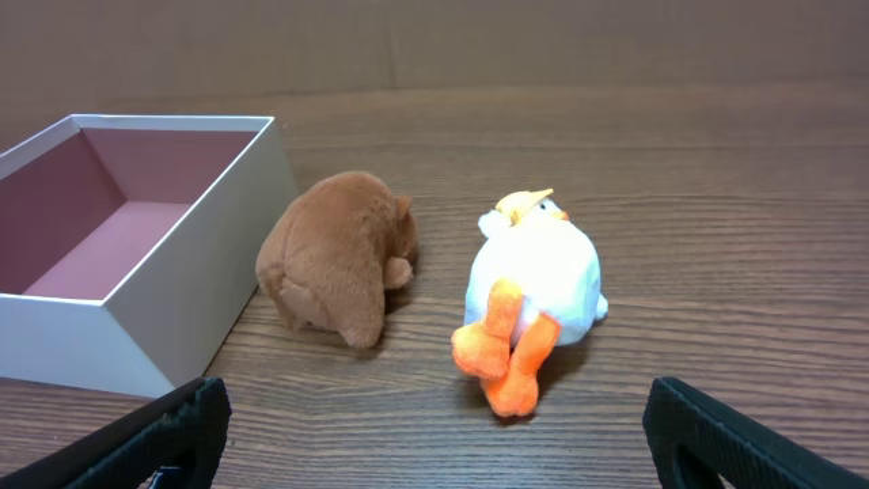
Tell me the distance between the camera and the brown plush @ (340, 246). around 10.0 inches
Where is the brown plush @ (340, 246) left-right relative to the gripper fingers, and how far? left: 2.1 inches
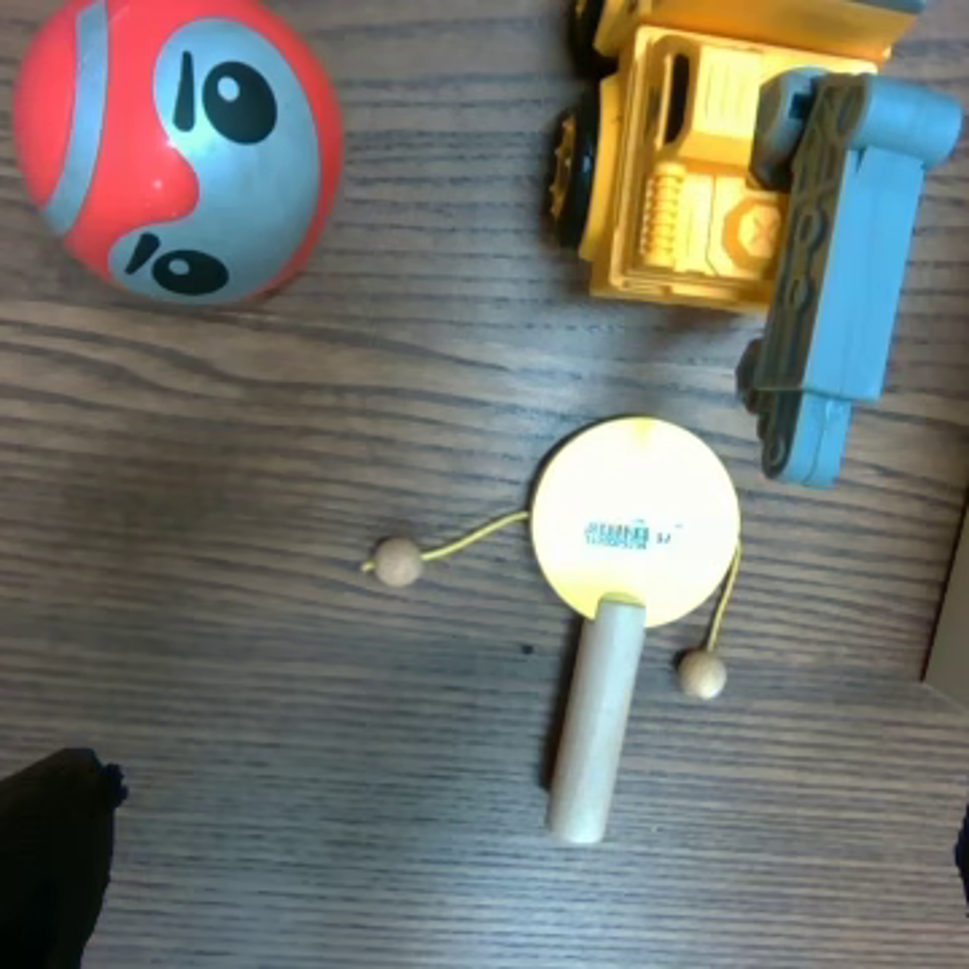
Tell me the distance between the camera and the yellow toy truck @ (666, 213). around 6.0 inches
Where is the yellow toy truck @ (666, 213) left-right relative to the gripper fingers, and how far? right: 0.9 inches
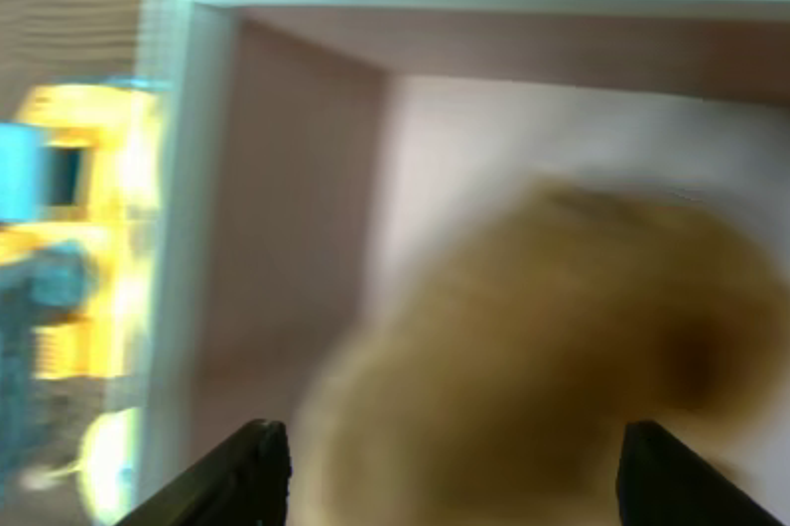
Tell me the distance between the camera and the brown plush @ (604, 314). around 6.9 inches
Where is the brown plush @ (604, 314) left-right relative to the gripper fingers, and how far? right: 1.7 inches
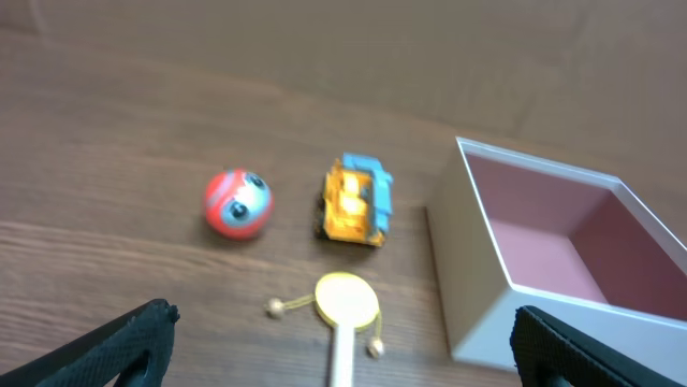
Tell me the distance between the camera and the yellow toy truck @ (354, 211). around 11.7 inches
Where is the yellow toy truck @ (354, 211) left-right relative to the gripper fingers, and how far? right: 0.3 inches
